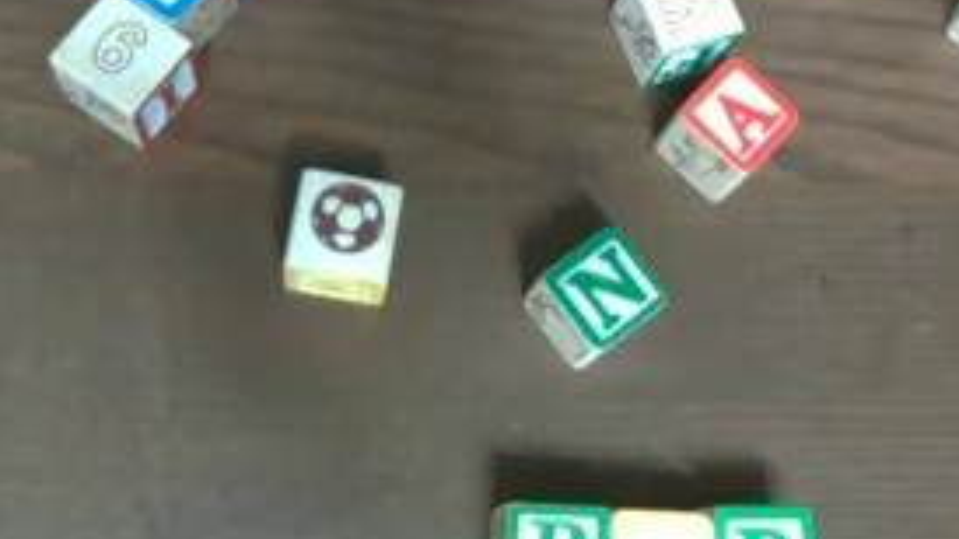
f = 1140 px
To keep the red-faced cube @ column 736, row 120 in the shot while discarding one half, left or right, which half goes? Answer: left
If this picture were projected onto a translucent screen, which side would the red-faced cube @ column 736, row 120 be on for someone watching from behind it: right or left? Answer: left
